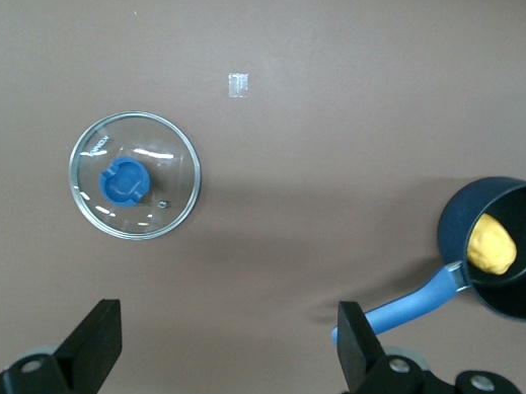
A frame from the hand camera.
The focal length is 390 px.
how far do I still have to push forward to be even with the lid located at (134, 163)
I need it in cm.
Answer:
30.8 centimeters
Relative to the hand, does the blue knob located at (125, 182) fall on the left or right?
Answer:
left
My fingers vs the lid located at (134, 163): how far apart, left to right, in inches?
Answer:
left by 5.3 inches
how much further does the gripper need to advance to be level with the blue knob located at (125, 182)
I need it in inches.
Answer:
12.3 inches
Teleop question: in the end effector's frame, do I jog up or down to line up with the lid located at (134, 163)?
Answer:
up
